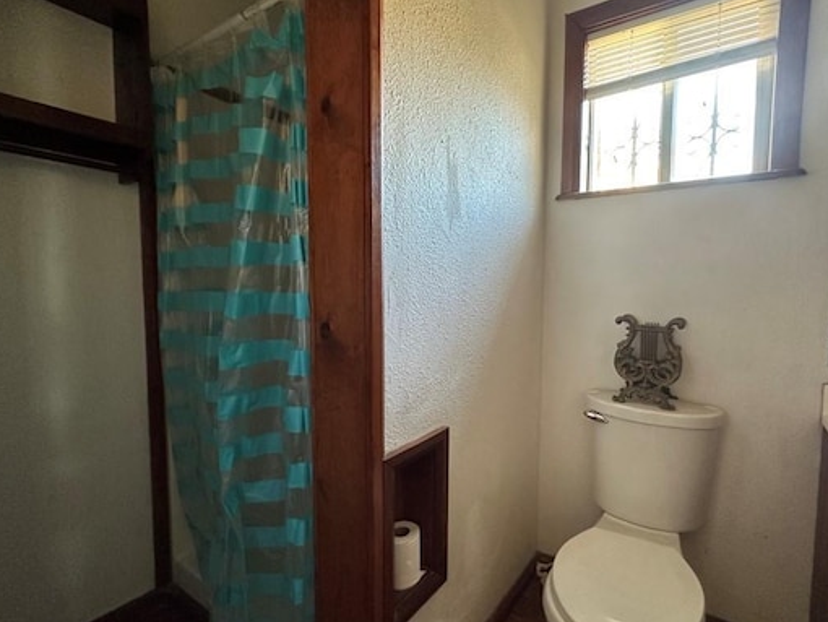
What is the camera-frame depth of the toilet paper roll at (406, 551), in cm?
99.8
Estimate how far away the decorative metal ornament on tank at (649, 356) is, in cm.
139.6
